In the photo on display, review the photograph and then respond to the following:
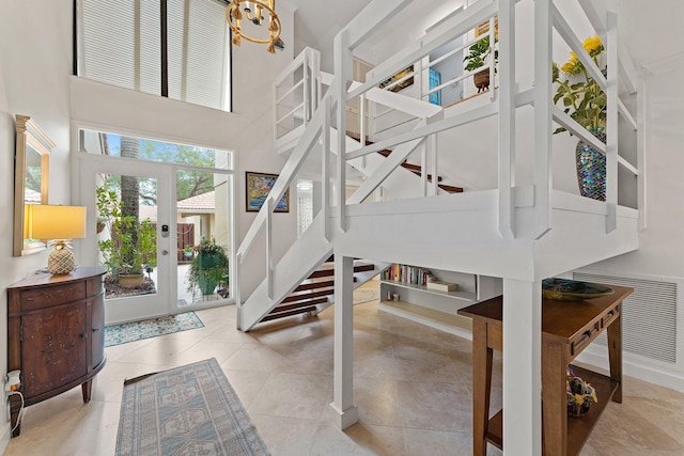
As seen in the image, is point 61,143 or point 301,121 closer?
point 61,143

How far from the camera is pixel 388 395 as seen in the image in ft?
6.91

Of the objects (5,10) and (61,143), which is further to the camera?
(61,143)

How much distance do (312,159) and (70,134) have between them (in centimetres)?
300

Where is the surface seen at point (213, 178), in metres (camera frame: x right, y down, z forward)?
(-1.85, -0.71, 4.31)

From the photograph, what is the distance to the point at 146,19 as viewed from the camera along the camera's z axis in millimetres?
3879

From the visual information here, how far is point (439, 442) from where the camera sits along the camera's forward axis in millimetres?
1662

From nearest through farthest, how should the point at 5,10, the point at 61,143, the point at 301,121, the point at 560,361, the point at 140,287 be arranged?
the point at 560,361 < the point at 5,10 < the point at 61,143 < the point at 140,287 < the point at 301,121

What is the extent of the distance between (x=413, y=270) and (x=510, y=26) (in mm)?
3082

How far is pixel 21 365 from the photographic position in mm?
1750

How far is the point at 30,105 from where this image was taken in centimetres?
215

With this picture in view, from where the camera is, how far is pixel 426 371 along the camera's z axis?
2443 millimetres

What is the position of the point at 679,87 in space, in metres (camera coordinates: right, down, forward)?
(2.41, -1.01, 2.14)

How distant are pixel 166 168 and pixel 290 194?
70.9 inches

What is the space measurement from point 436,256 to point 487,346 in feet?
1.64

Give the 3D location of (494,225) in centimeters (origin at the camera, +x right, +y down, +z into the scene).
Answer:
(56, -1, 111)

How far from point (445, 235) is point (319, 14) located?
17.4ft

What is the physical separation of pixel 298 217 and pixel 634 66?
4864mm

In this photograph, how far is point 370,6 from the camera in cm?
153

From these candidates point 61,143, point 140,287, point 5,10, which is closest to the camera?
point 5,10

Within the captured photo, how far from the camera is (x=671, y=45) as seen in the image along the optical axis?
7.08 feet

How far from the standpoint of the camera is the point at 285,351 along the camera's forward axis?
9.25ft
